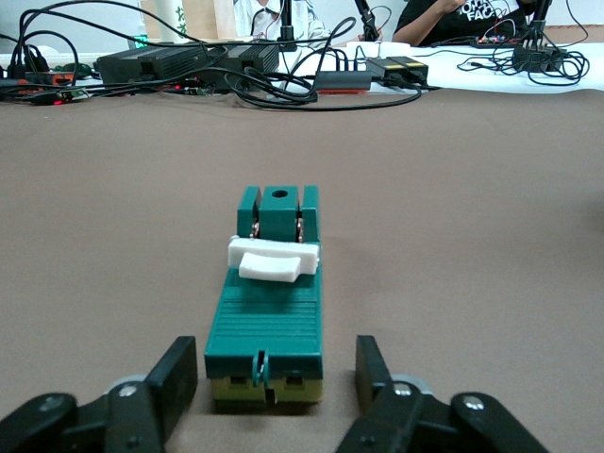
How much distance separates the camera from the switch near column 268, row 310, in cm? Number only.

14.8

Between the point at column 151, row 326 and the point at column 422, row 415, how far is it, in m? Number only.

0.135

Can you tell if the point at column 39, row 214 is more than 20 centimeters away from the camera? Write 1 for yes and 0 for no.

1

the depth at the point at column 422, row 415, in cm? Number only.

10.6

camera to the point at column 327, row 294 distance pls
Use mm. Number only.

199

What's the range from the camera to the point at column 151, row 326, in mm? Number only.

183

